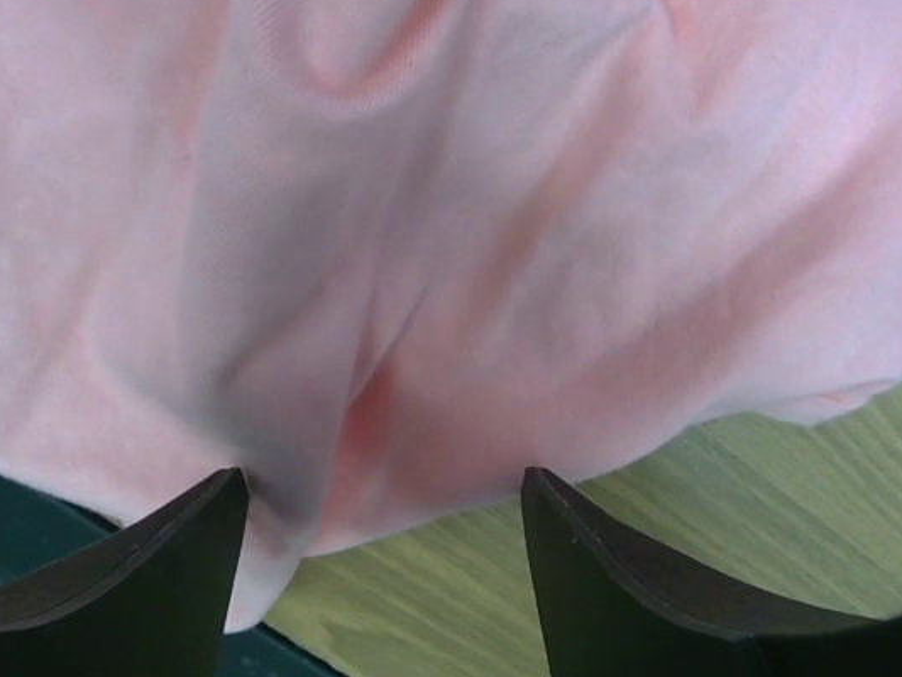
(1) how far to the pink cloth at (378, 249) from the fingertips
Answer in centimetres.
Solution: 5.3 centimetres, roughly.
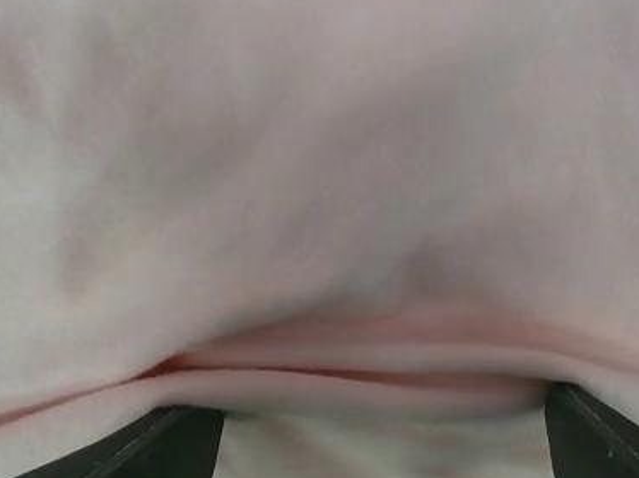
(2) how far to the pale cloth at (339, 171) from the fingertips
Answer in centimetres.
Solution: 5.1 centimetres, roughly.
